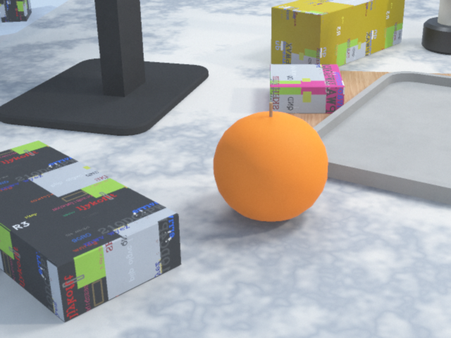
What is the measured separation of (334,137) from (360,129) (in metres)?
0.034

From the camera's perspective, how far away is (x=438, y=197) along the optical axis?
518 mm

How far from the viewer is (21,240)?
405 millimetres

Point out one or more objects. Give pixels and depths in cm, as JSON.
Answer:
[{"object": "monitor", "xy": [122, 82], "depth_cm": 72.5}]

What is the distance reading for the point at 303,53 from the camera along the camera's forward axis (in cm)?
82.8

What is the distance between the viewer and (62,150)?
627mm

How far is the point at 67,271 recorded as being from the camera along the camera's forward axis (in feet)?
1.259

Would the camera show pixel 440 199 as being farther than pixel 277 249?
Yes

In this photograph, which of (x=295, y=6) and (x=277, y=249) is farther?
(x=295, y=6)

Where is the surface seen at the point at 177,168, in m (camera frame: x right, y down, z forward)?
(-0.041, 0.000, 0.586)

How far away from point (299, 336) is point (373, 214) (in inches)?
6.11

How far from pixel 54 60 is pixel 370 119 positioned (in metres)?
0.445

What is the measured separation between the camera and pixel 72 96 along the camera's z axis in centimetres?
73.8

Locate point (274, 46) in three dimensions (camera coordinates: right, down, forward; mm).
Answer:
(61, -153, 855)

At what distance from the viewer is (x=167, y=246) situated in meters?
0.433

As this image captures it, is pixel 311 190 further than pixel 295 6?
No

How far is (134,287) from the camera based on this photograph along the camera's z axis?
42.4 cm

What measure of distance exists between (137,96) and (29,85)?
156mm
